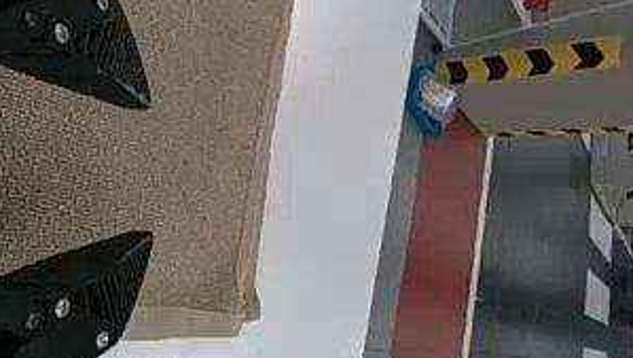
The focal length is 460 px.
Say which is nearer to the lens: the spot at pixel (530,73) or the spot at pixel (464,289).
The spot at pixel (530,73)
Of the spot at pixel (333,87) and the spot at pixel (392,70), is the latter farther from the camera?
Yes
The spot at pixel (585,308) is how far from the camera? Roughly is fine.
565 cm
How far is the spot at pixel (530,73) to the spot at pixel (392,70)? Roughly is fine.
185 cm
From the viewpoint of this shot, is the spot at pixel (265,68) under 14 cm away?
No
